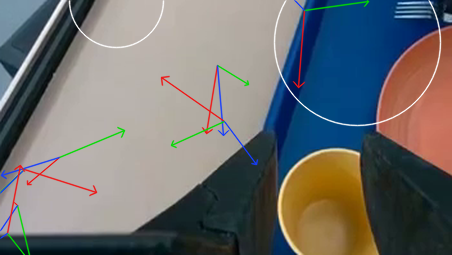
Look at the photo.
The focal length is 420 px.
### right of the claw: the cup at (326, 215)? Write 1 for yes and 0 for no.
1

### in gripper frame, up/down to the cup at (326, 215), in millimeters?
190 mm down

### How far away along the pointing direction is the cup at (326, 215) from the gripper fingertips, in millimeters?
about 213 mm

